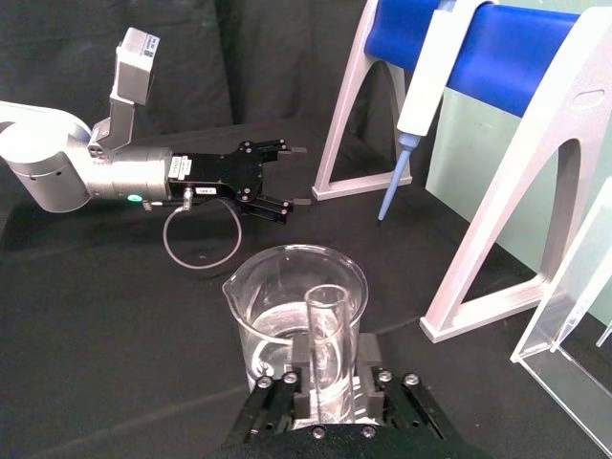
Prompt: For the surface at (323, 16) and the surface at (272, 186), how much farther from the camera is the first? (in centimeters) Number only.
Response: 14.5

Prompt: i need the depth for the surface at (173, 232)
(in centimeters) Number only.
Response: 50.0

Prompt: How far is the surface at (119, 395) from me, looking through this camera? (in centimeters) Number only.
Response: 31.8

Prompt: Can you tell how far the surface at (591, 359) is from the camera? (in centimeters) Number only.
Response: 34.4

